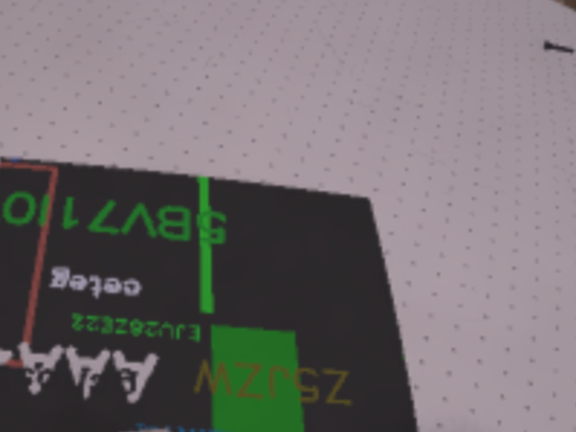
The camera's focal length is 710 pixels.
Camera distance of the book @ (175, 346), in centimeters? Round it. 18 cm
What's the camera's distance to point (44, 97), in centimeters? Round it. 25 cm
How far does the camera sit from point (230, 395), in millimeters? 176 mm
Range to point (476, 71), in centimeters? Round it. 35 cm
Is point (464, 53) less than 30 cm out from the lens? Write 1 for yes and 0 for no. 0
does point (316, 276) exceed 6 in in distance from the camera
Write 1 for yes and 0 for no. 1
